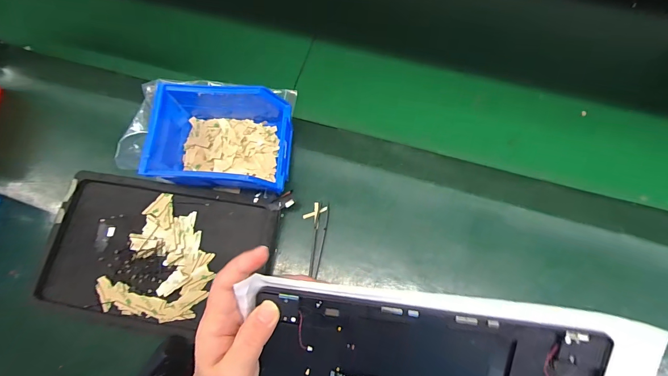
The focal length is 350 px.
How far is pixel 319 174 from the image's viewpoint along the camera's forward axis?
1.366 feet

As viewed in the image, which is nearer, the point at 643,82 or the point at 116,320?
the point at 116,320

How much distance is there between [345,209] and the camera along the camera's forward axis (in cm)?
40.2

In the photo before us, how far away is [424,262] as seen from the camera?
0.378 meters

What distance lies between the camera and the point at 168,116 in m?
0.399

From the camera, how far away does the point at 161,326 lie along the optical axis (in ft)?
1.203

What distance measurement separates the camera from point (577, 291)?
0.365m

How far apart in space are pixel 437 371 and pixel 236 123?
0.343 meters

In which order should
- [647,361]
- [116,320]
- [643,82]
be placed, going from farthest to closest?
1. [643,82]
2. [116,320]
3. [647,361]

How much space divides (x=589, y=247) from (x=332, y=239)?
28.1 cm

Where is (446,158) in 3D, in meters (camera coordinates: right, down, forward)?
(0.134, -0.036, 0.413)

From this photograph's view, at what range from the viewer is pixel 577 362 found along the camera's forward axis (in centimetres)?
23.0

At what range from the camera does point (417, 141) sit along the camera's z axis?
0.436 meters

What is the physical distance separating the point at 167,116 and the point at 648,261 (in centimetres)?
54.9

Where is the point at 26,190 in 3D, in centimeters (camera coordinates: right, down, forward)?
(-42.1, 0.3, 47.4)

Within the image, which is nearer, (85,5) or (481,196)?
(481,196)

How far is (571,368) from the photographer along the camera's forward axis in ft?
0.762

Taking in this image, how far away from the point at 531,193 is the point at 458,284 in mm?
135

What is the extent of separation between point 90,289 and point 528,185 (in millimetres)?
510

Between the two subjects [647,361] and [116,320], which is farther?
[116,320]

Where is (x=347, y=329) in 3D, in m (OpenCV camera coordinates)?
(0.010, 0.100, 0.246)

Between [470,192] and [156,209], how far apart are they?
1.210 feet

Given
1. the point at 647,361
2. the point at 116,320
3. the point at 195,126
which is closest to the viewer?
the point at 647,361
